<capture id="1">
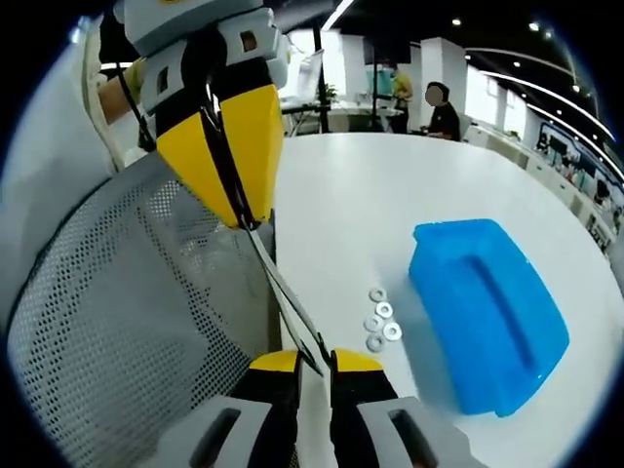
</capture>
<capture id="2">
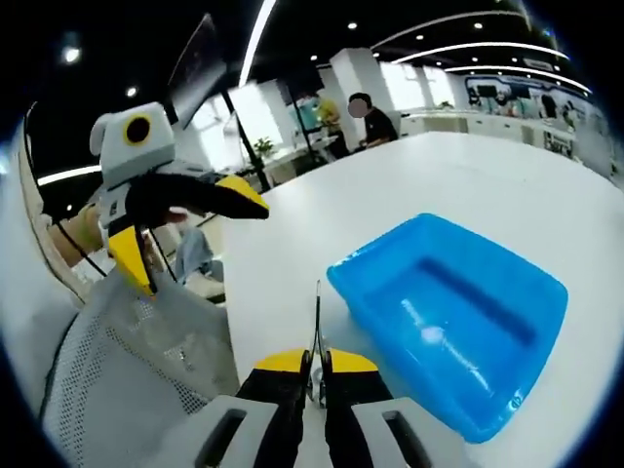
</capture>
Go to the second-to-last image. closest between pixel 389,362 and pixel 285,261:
pixel 389,362
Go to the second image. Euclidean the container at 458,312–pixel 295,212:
37.3cm
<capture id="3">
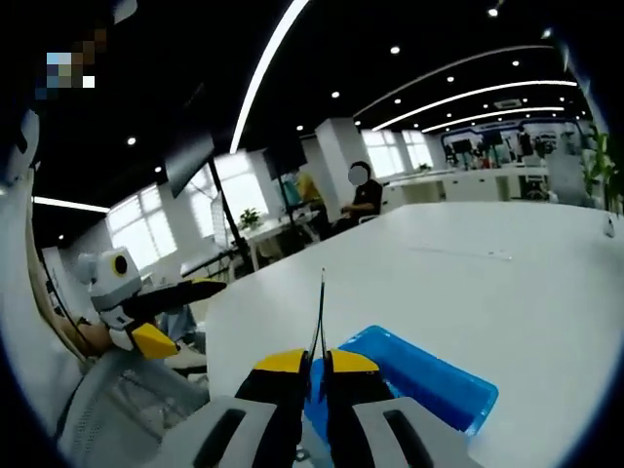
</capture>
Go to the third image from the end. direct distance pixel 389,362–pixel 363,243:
13.2cm
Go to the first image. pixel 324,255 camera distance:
21.8cm
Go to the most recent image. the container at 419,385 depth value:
15.8cm
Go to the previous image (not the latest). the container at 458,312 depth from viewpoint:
13.8cm
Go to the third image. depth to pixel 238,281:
72.7cm
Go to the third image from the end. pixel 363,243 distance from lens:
22.7cm
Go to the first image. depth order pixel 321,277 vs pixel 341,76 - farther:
pixel 341,76
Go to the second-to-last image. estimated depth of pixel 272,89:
325.4cm
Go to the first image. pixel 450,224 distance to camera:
16.4cm
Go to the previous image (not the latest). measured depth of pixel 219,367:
18.3cm
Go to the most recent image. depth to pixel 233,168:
392.0cm
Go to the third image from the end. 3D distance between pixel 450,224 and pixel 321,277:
13.7cm
